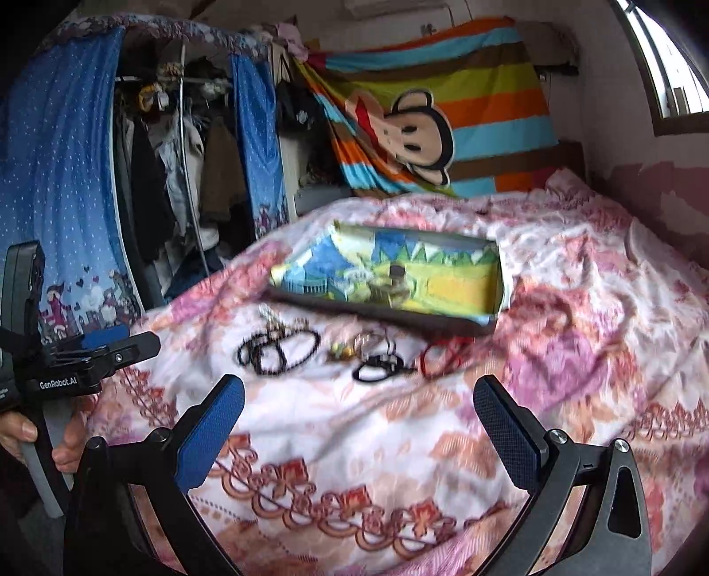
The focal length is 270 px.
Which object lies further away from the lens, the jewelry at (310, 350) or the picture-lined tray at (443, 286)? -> Probably the picture-lined tray.
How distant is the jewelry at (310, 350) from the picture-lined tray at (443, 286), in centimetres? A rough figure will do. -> Roughly 23 centimetres.
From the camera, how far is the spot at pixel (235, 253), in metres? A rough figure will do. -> The camera is 1.41 metres from the spot at pixel (235, 253).
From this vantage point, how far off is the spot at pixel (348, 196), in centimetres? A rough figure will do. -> Roughly 141 centimetres from the viewpoint.
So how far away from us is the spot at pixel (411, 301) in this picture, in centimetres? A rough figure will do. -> Its depth is about 39 centimetres.
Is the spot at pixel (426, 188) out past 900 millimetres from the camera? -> Yep.
